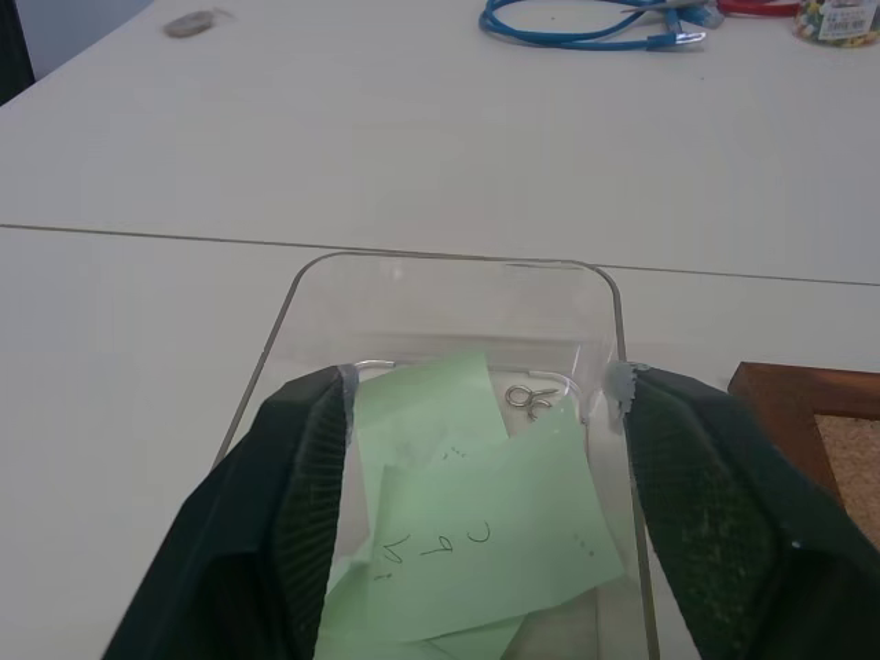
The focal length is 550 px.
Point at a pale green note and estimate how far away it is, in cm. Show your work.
Location: (490, 536)
Edge pixels: (372, 555), (595, 493)
Size in pixels = sqrt((595 - 372)^2 + (555 - 493)^2) = 231 px
Actual size: about 7.3 cm
Depth = focal length * actual size / size in pixels = 550 * 7.3 / 231 = 17.4 cm
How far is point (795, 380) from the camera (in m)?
0.19
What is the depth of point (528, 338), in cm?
22.7
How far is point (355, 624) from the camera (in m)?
0.15
